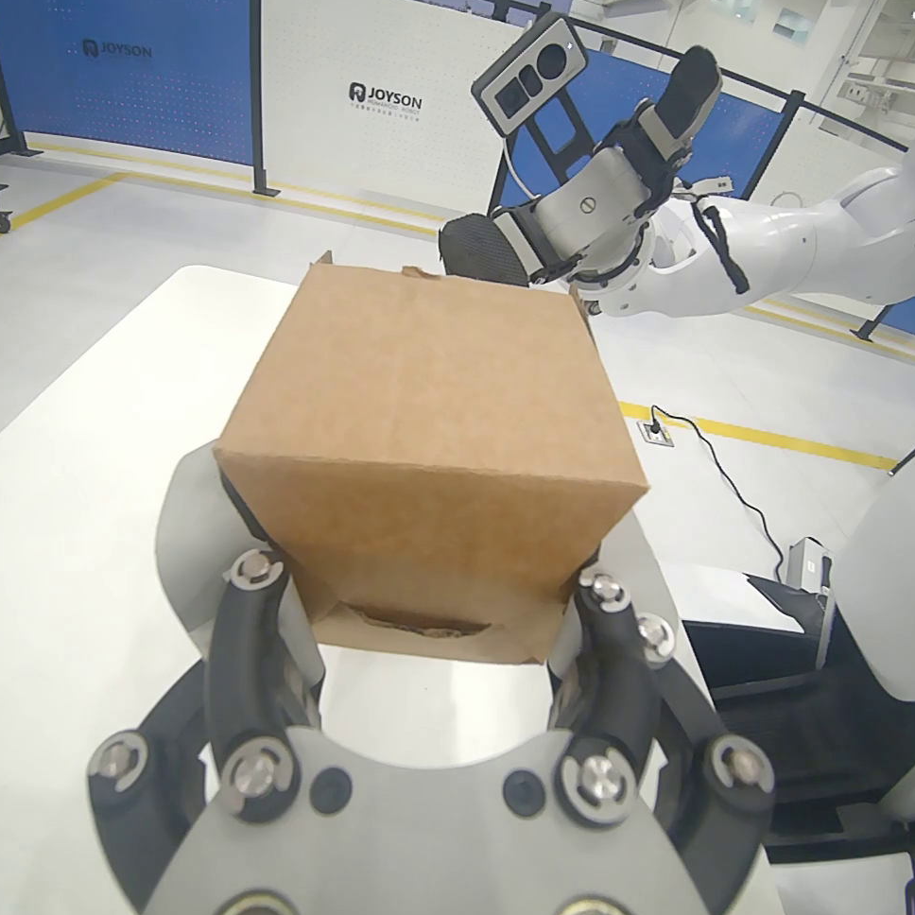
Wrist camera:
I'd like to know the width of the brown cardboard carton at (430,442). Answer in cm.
7.7
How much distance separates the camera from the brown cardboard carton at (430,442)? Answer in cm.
8.3
